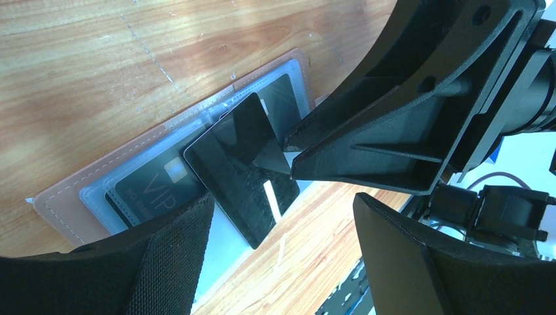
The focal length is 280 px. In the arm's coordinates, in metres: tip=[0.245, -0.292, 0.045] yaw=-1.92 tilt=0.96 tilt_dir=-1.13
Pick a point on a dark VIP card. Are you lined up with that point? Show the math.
Dark VIP card: at (160, 187)
Where the gripper would land if lowered straight down: (244, 180)
Gap right in the picture ~ -0.049 m
Gap up in the picture ~ 0.008 m (measured in the arm's xy plane; from this camera angle, the point appears below the landing spot)
Picture right, in the arm's axes = (cos(yaw), sin(yaw)) = (cos(-1.92), sin(-1.92)) = (-0.342, -0.940)
Picture up, in the arm's axes = (-sin(yaw), cos(yaw)) = (0.940, -0.342)
Move = gap right * picture right + gap up * picture up = -0.049 * (-0.342, -0.940) + 0.008 * (0.940, -0.342) = (0.024, 0.043) m
New position = tip + move = (0.245, -0.292) + (0.024, 0.043) = (0.269, -0.249) m
Distance to move = sqrt(0.024**2 + 0.043**2) = 0.049 m
Lined up (within 0.02 m)? 0.049 >= 0.02, so no
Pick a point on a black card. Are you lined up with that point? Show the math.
Black card: at (234, 157)
Where the gripper would land if lowered straight down: (244, 180)
Gap right in the picture ~ -0.007 m
Gap up in the picture ~ 0.017 m
Picture right, in the arm's axes = (cos(yaw), sin(yaw)) = (cos(-1.92), sin(-1.92)) = (-0.342, -0.940)
Picture up, in the arm's axes = (-sin(yaw), cos(yaw)) = (0.940, -0.342)
Move = gap right * picture right + gap up * picture up = -0.007 * (-0.342, -0.940) + 0.017 * (0.940, -0.342) = (0.018, 0.001) m
New position = tip + move = (0.245, -0.292) + (0.018, 0.001) = (0.263, -0.291) m
Distance to move = sqrt(0.018**2 + 0.001**2) = 0.018 m
Lined up (within 0.02 m)? 0.018 < 0.02, so yes
